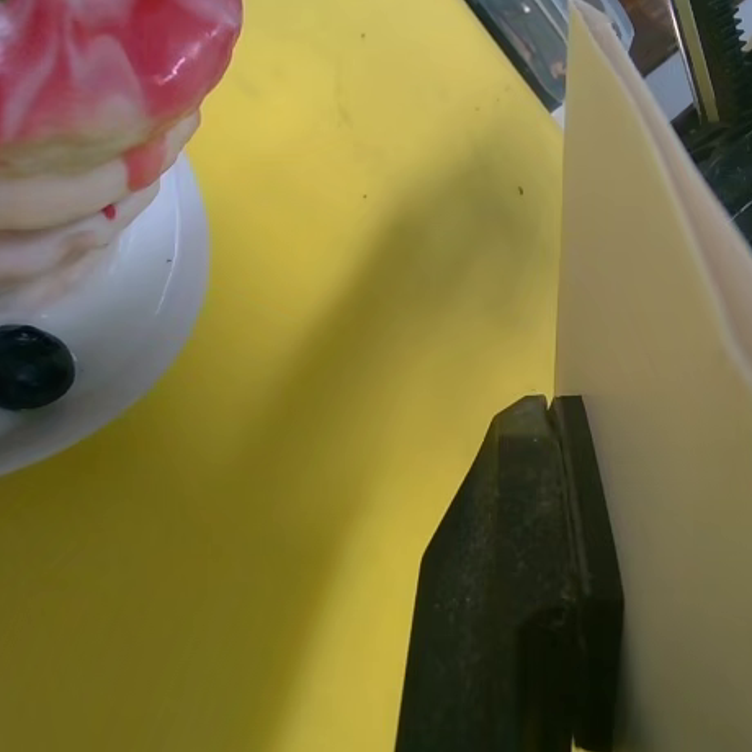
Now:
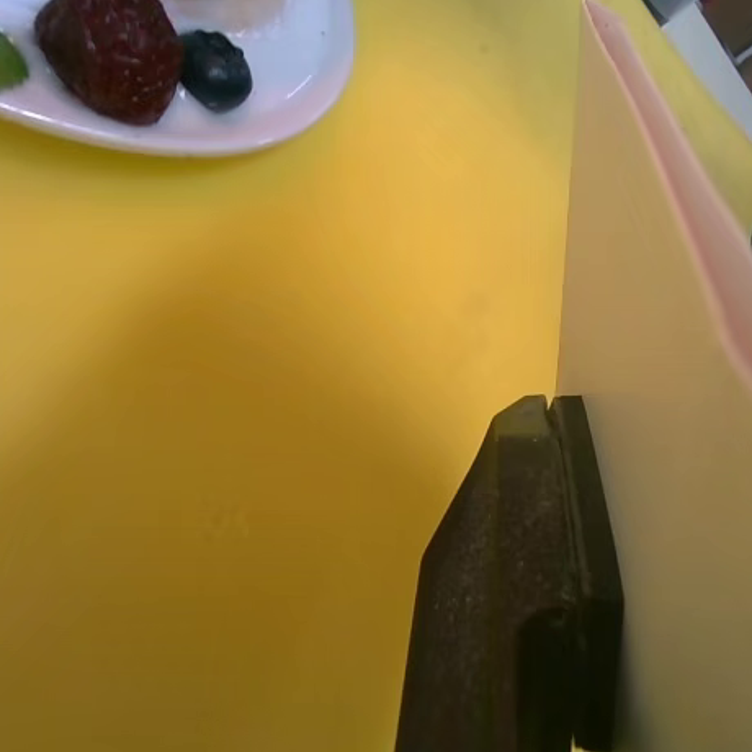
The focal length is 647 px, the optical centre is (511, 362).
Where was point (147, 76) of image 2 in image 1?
out of view
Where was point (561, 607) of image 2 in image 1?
on the gripper
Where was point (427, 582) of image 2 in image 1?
on the gripper
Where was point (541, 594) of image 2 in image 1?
on the gripper
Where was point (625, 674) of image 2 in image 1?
on the gripper
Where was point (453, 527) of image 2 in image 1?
on the gripper
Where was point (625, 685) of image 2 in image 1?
on the gripper
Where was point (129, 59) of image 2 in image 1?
out of view
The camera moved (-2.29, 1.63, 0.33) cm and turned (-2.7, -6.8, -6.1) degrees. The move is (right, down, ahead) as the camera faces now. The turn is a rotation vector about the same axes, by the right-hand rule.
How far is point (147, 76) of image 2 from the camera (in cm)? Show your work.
Same point in image 1: out of view, so can't triangulate
Depth by eye ≈ 10.0 cm
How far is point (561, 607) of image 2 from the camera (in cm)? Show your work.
Same point in image 1: it moves with the camera, so can't triangulate
Depth by eye ≈ 5.4 cm
